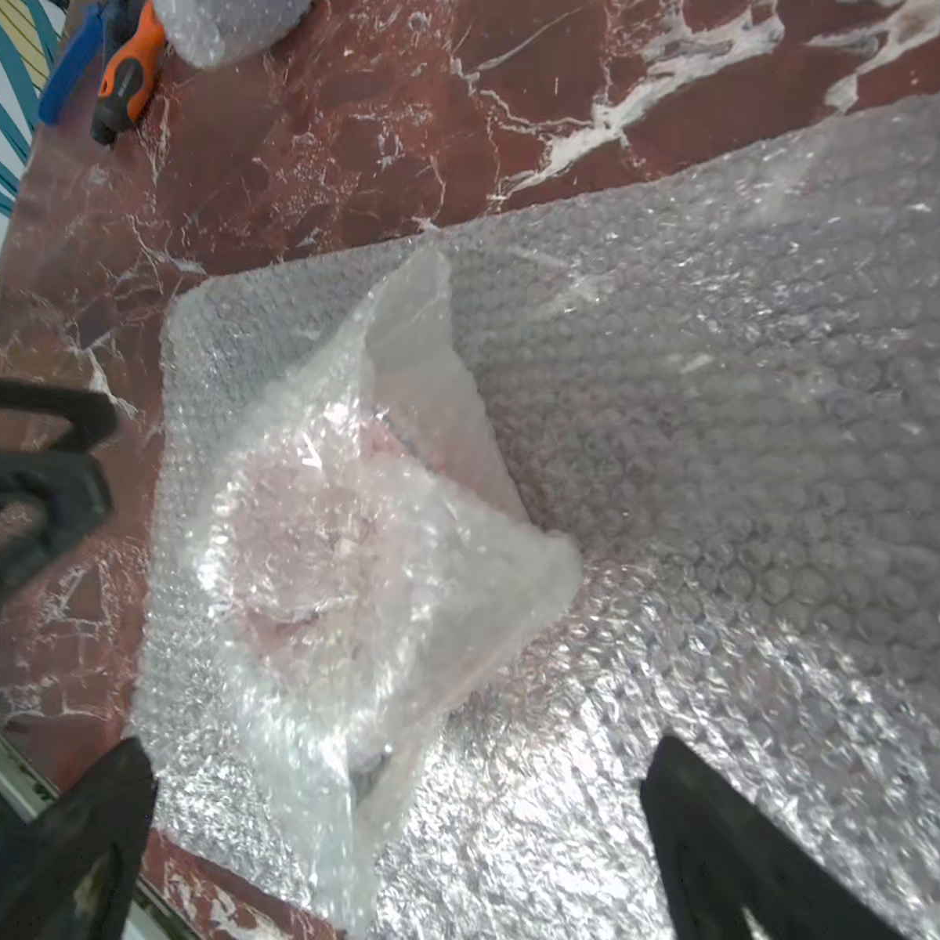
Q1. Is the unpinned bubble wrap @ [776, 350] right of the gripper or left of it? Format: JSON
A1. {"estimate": "right"}

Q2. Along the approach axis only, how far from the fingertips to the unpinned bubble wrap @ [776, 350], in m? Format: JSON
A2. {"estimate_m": 0.125}

